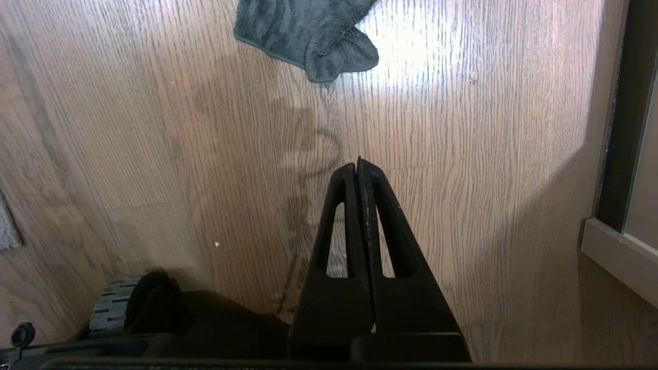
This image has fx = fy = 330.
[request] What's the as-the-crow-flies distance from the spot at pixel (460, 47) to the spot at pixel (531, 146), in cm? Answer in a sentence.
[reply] The distance separating the spot at pixel (460, 47) and the spot at pixel (531, 146) is roughly 18.3 cm.
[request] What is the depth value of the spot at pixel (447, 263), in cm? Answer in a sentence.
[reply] The camera is separated from the spot at pixel (447, 263) by 54.1 cm.
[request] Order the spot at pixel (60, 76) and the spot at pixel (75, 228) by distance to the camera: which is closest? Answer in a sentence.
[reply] Of the spot at pixel (60, 76) and the spot at pixel (75, 228), the shallower in depth is the spot at pixel (60, 76).
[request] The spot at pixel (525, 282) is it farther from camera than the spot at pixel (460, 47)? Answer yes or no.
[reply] Yes
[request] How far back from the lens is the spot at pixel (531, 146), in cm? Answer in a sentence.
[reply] Measured from the camera, the spot at pixel (531, 146) is 47.7 cm away.
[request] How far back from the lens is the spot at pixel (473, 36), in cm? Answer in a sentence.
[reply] From the lens, the spot at pixel (473, 36) is about 42.7 cm away.
